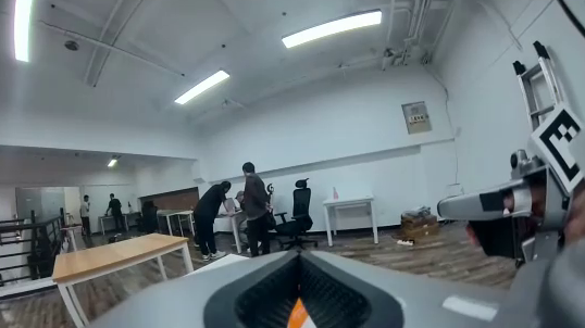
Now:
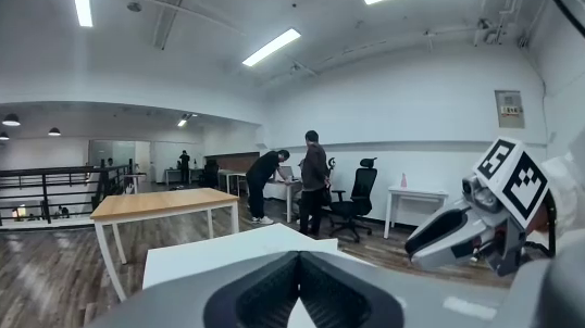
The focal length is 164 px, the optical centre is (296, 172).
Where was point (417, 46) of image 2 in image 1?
[332, 77]
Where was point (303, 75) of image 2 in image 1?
[234, 109]
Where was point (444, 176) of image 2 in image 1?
[367, 183]
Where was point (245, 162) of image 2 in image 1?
[184, 199]
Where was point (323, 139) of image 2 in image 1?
[257, 168]
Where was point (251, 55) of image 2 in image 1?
[184, 94]
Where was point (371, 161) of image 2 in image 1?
[304, 181]
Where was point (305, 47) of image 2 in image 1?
[234, 84]
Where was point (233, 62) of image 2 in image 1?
[164, 100]
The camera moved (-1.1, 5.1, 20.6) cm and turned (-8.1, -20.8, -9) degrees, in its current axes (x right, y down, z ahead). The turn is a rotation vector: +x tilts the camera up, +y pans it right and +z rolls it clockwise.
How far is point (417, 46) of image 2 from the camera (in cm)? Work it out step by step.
In image 1: (332, 77)
Lens distortion: too large to triangulate
Depth ~ 176.1 cm
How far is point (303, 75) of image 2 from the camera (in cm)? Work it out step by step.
In image 1: (234, 109)
Lens distortion: too large to triangulate
Depth ~ 307.8 cm
